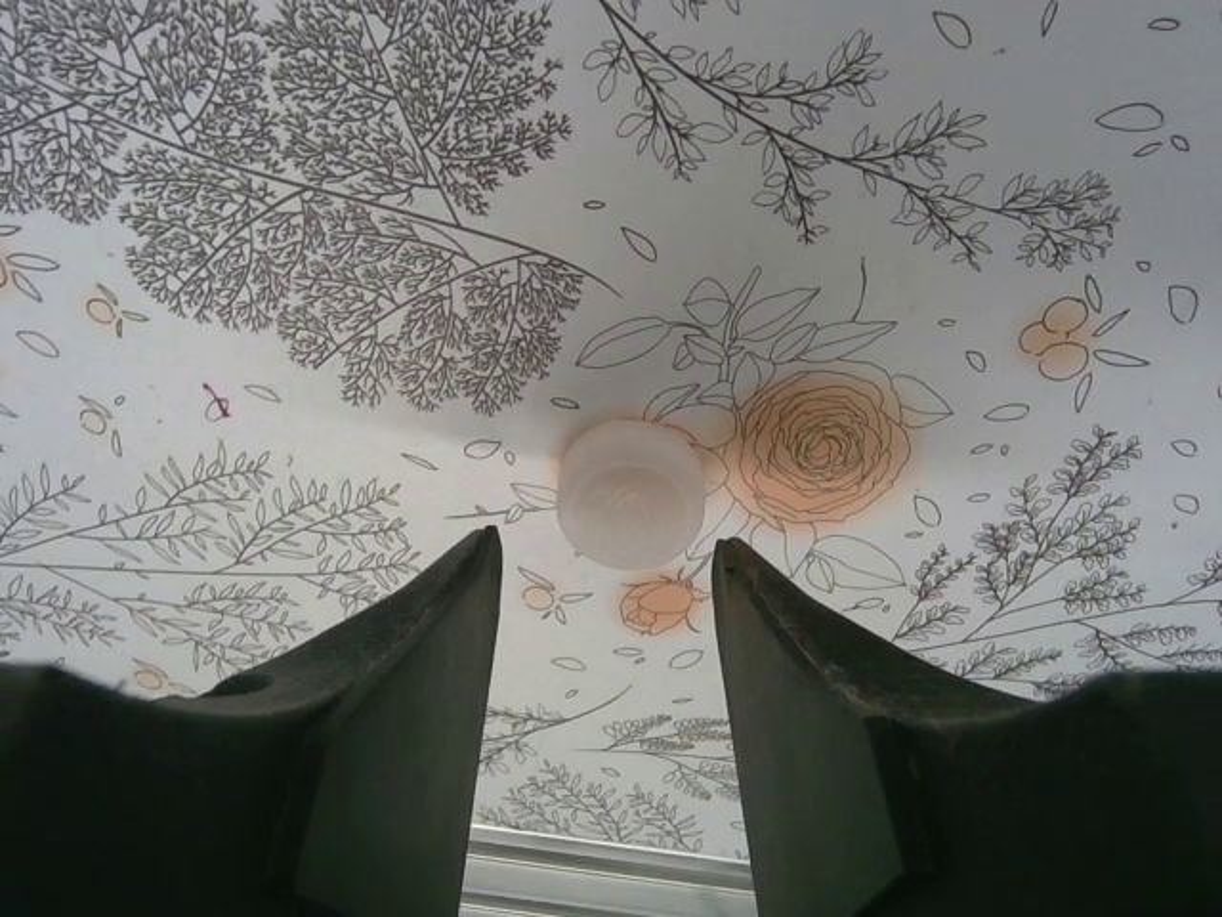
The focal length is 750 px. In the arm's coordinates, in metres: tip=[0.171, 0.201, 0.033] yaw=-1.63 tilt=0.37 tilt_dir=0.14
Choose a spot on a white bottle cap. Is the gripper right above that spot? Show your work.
White bottle cap: pixel (632, 493)
Going straight down, the gripper lands at: (611, 516)
Offset right in the picture: about 0.004 m
Offset up in the picture: about 0.004 m
Picture right, in the arm's axes = (cos(yaw), sin(yaw)) = (cos(-1.63), sin(-1.63)) = (-0.059, -0.998)
Picture up, in the arm's axes = (-sin(yaw), cos(yaw)) = (0.998, -0.059)
Move = offset right * picture right + offset up * picture up = 0.004 * (-0.059, -0.998) + 0.004 * (0.998, -0.059) = (0.004, -0.004) m
Target = tip + move = (0.171, 0.201) + (0.004, -0.004) = (0.175, 0.197) m
Length of the move = sqrt(0.004^2 + (-0.004)^2) = 0.006 m
Lined up (within 0.02 m)? 0.006 < 0.02, so yes
